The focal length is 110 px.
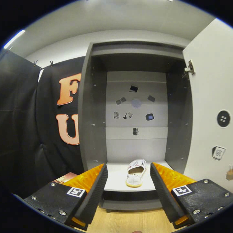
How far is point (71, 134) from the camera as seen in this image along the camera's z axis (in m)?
0.83

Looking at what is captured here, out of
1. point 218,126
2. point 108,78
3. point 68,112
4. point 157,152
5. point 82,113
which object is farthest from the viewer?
point 68,112

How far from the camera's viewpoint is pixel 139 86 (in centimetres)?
58.0

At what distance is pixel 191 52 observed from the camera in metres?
0.22

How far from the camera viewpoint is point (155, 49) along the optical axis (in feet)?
0.95

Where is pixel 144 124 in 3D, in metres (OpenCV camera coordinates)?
(0.150, 0.051, 0.560)

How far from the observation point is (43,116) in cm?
86.4

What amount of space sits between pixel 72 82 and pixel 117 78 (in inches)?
19.80

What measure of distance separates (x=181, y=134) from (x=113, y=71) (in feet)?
1.78

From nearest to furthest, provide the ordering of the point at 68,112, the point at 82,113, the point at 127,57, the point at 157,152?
the point at 82,113 < the point at 127,57 < the point at 157,152 < the point at 68,112

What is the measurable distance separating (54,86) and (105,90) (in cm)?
67.1

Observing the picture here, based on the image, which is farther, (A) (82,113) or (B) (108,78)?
(B) (108,78)

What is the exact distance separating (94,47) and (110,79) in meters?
0.30

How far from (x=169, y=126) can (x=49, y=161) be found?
110.0 cm

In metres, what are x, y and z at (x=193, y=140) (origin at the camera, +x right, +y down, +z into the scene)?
(0.234, 0.085, 0.252)

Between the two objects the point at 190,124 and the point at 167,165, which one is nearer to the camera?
the point at 190,124

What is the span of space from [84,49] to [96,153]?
135.9 centimetres

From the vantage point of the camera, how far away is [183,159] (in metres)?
0.31

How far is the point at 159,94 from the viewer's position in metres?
0.56

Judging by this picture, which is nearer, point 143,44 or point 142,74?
point 143,44

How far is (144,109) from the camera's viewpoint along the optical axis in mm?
567

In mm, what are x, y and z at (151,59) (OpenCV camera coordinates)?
(130, -262, 348)

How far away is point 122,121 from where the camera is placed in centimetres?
57.5
